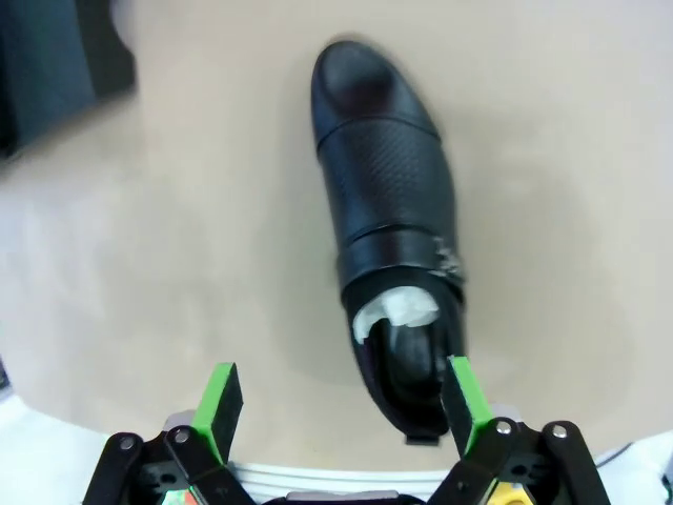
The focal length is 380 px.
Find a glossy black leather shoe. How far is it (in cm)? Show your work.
Location: (389, 184)
Edges: (339, 249), (455, 229)
Size in pixels = √((455 − 339)² + (249 − 229)²) = 118 px
Physical size ≈ 7.4 cm
Distance = focal length × physical size / size in pixels = 380 × 7.4 / 118 = 23.8 cm
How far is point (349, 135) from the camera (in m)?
0.231
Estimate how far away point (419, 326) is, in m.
0.211
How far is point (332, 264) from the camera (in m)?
0.306
